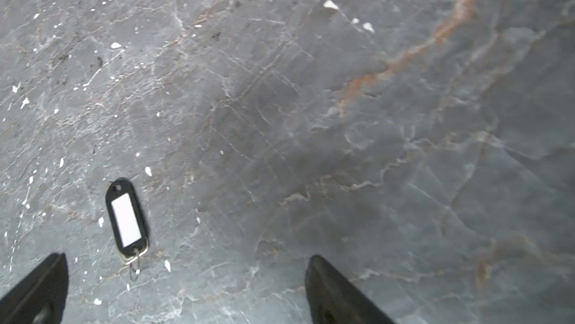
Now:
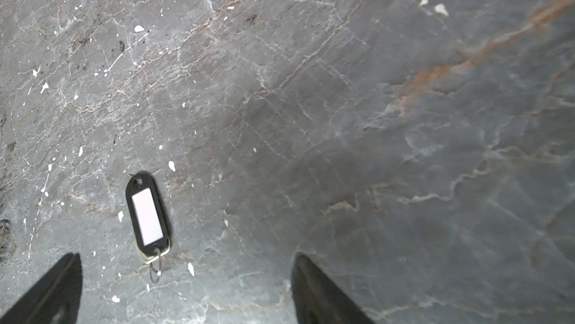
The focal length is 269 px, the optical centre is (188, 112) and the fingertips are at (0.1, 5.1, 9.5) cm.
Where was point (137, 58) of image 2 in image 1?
[114, 72]
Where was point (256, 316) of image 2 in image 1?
[226, 303]
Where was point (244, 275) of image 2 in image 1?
[215, 266]
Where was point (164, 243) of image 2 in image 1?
[142, 243]
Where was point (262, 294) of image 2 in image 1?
[231, 282]
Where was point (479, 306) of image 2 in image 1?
[405, 273]
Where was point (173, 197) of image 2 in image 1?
[150, 200]
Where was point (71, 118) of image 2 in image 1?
[51, 131]
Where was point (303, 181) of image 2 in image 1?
[264, 177]
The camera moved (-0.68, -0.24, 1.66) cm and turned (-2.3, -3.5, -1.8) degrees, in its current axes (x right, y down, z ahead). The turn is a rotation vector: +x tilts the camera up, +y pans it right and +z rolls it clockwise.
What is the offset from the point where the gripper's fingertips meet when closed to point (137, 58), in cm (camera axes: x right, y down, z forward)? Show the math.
Match in image 1: (114, 72)
Lens distortion: small
With the camera's turn undone = (114, 72) rotated by (2.3, 3.5, 1.8) degrees = (132, 60)
Shift in x = 132 - 137 = -5 px, too small to triangulate
Depth ≈ 20.6 cm
Right of the camera ≈ -3.9 cm
Down from the camera ≈ -3.9 cm
Offset = (right, down, depth) - fingertips = (-3.9, -3.9, 20.6) - (0.1, 5.1, 9.5) = (-4.0, -9.0, 11.1) cm
If I closed now, would that point be between the fingertips? no
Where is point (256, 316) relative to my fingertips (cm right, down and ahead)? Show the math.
Match in image 1: (226, 303)
Lens distortion: small
With the camera's turn undone = (226, 303) rotated by (2.3, 3.5, 1.8) degrees = (236, 290)
Shift in y = 290 - 316 = -26 px
Pixels from centre = 290 - 112 = 178 px
Depth = (focal length × move down - pixels from centre × move ahead) / shift = (269 × (-0.24) - 178 × 1.66) / (-26) = (-64.56 - 295.48) / (-26) = -360.04 / (-26) = 13.8 cm
Right of the camera ≈ 3.5 cm
Down from the camera ≈ 9.8 cm
Offset = (right, down, depth) - fingertips = (3.5, 9.8, 13.8) - (0.1, 5.1, 9.5) = (3.4, 4.7, 4.3) cm
If I closed now, would that point be between the fingertips? no
